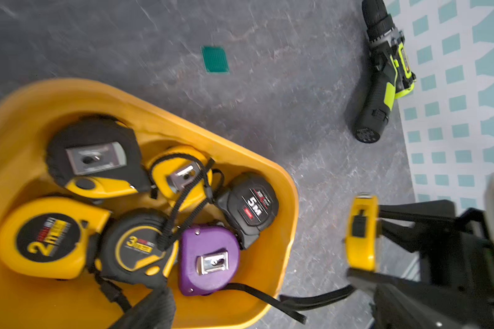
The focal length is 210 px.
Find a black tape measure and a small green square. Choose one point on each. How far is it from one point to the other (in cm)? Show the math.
Black tape measure: at (247, 201), depth ≈ 24.0 cm
Small green square: at (214, 55), depth ≈ 25.7 cm
Gap in the image plane ≈ 17.2 cm
Depth gap = 25.7 − 24.0 = 1.7 cm
Total distance = √(gap in the image plane² + depth gap²) = √(17.2² + 1.7²) = 17.3 cm
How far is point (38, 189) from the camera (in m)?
0.17
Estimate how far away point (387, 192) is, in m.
0.48
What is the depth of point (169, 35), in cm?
22.9
